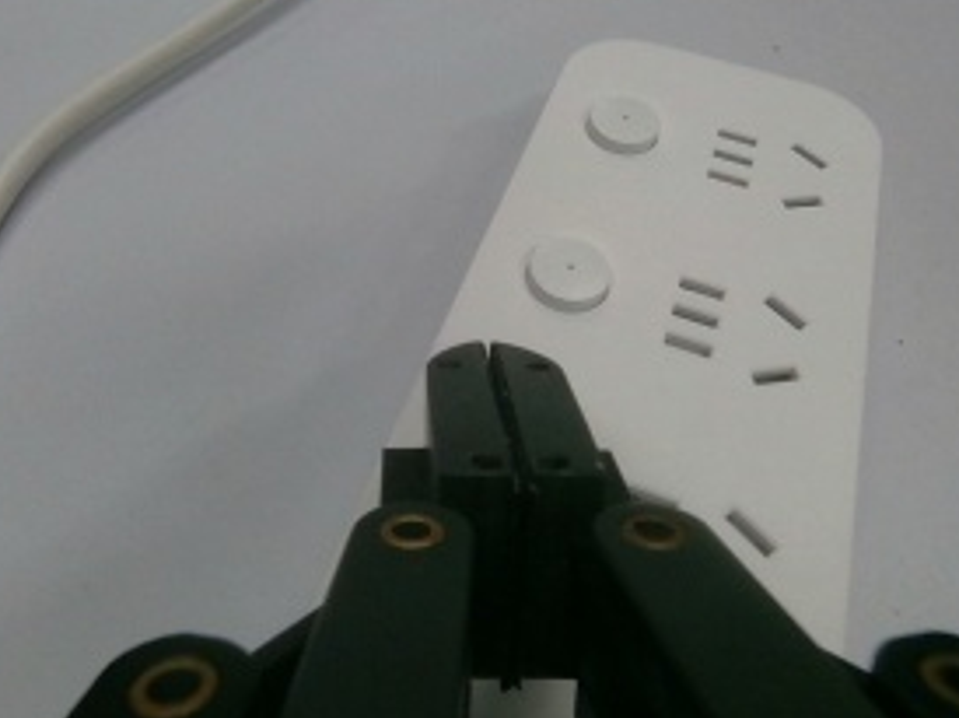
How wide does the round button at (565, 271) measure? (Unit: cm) 1.5 cm
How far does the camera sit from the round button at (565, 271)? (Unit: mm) 131 mm
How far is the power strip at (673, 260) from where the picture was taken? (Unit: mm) 135 mm
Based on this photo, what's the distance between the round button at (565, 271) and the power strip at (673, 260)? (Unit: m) 0.021 m
